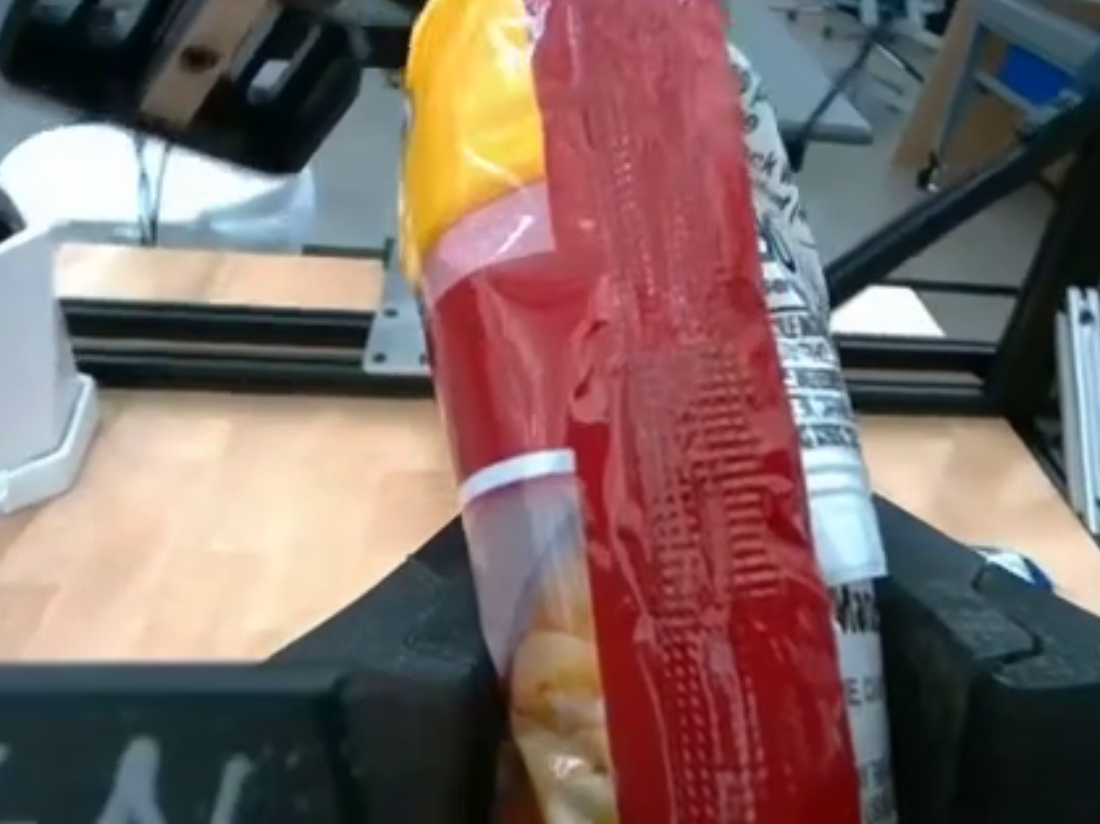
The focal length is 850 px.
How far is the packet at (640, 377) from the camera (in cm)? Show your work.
True size ≈ 2.8 cm
Endpoints: (448, 419), (781, 347)
Size in the image = √((781 − 448)² + (419 − 347)²) = 341 px
Depth = focal length × true size ÷ size in the image = 850 × 2.8 ÷ 341 = 7.0 cm
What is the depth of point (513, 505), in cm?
6.7
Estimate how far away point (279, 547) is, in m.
0.440
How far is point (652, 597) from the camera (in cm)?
6.4
